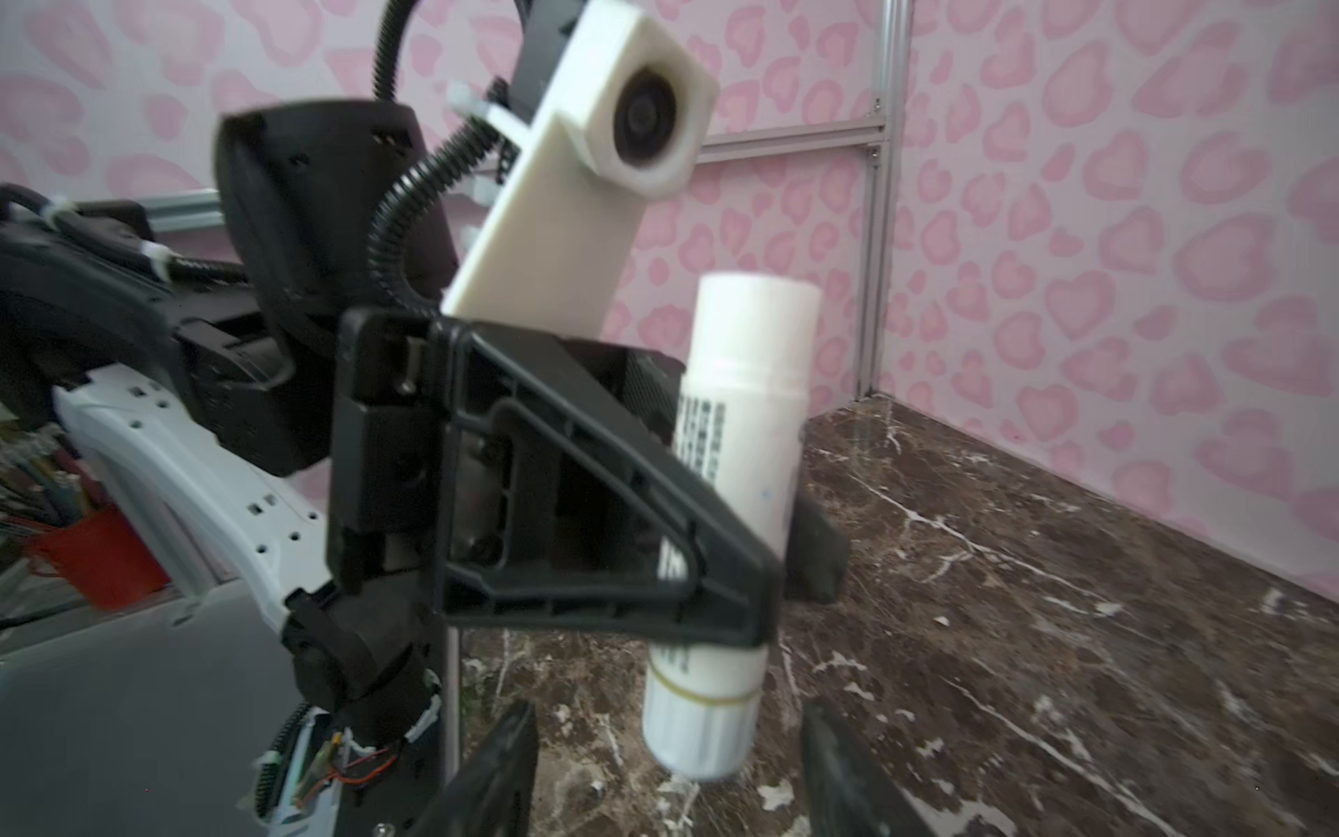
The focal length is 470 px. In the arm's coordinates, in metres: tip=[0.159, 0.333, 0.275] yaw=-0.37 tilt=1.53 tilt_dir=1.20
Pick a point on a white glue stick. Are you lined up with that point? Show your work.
White glue stick: at (755, 323)
Spot straight below the gripper: (660, 688)
Gap right in the image ≈ 0.025 m
Gap up in the image ≈ 0.021 m
Image right, in the arm's axes = (cos(yaw), sin(yaw)) = (cos(-0.37), sin(-0.37)) = (0.932, -0.362)
Image up, in the arm's axes = (-sin(yaw), cos(yaw)) = (0.362, 0.932)
Move = gap right · image right + gap up · image up = 0.025 · (0.932, -0.362) + 0.021 · (0.362, 0.932) = (0.031, 0.011) m
Target = tip + move = (0.159, 0.333) + (0.031, 0.011) = (0.190, 0.344) m
Length of the move = √(0.031² + 0.011²) = 0.033 m
Lined up (within 0.02 m)? 0.033 ≥ 0.02, so no
